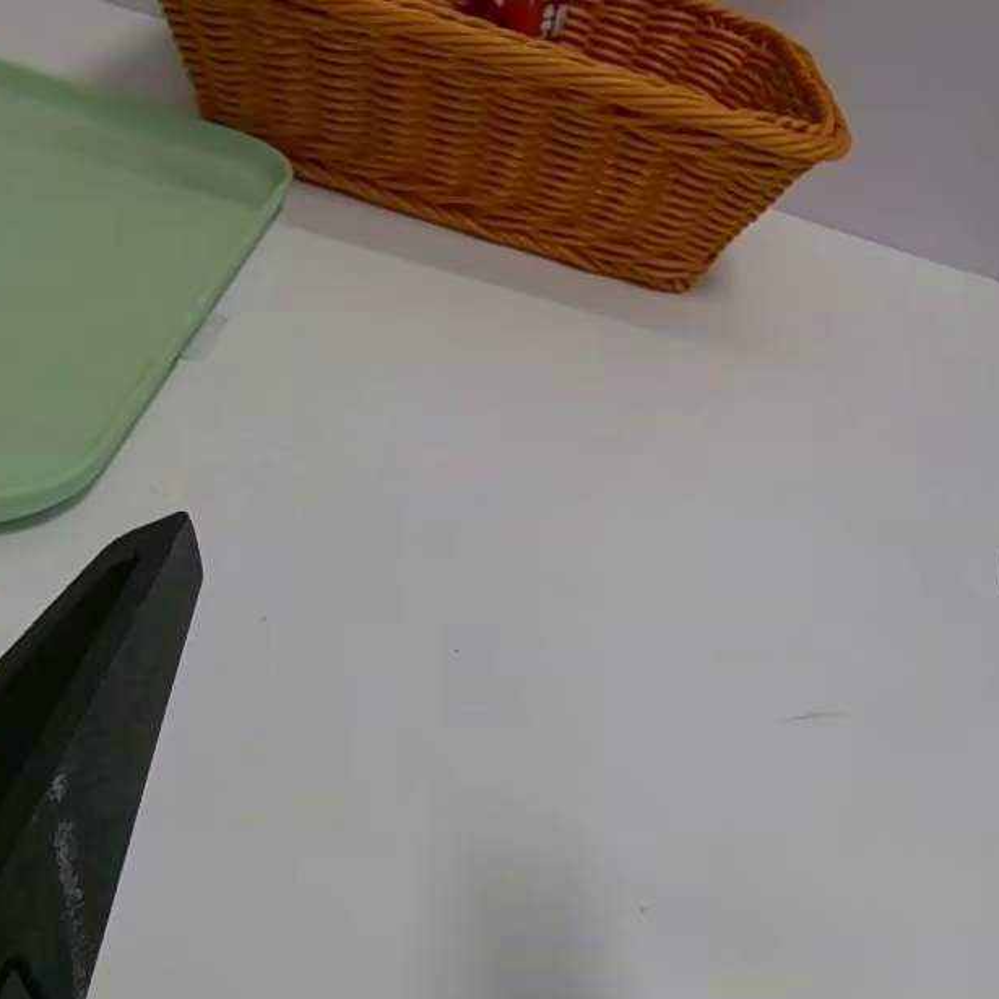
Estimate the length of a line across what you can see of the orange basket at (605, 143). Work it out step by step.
Real span ≈ 23.2 cm
Opposite edges: (275, 145), (847, 145)
Span in pixels = 847 − 275 = 572 px
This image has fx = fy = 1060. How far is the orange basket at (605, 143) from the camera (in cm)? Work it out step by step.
Depth = focal length × real span / span in pixels = 1060 × 23.2 / 572 = 43.0 cm
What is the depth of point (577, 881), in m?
0.22
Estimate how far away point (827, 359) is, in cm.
46.8
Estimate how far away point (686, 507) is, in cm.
34.0
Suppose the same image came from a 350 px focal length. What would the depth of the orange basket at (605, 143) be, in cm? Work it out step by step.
Depth = focal length × real span / span in pixels = 350 × 23.2 / 572 = 14.2 cm
